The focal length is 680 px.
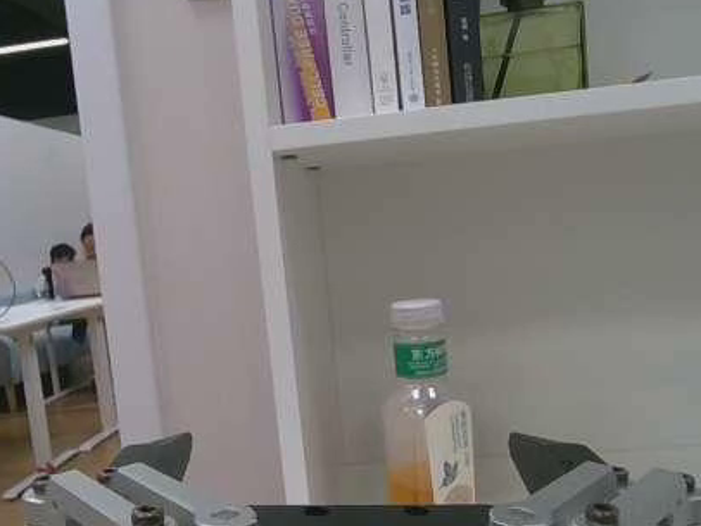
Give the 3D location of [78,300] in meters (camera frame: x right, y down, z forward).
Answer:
(-1.628, 0.228, 3.969)

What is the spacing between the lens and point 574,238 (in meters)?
0.719

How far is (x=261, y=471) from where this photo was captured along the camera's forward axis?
0.773 meters

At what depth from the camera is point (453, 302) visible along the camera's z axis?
0.734 metres

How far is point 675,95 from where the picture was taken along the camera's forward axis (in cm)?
47.4

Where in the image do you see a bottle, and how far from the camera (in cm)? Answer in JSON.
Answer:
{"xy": [425, 409], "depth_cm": 51.2}

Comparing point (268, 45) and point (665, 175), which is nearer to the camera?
point (268, 45)

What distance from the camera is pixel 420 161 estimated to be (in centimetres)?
71.2

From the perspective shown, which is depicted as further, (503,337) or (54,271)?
(54,271)

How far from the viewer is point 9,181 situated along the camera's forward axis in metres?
5.306

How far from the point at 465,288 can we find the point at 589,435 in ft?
0.676

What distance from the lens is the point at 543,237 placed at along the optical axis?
721 mm

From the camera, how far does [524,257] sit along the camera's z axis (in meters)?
0.725

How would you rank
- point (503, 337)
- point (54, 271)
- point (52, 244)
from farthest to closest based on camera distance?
point (52, 244) → point (54, 271) → point (503, 337)

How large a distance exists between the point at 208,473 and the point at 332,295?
25.9 cm

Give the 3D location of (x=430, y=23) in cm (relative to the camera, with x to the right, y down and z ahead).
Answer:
(6.1, -18.5, 53.5)

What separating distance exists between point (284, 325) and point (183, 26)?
41.2 centimetres

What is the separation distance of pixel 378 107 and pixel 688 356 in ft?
1.417
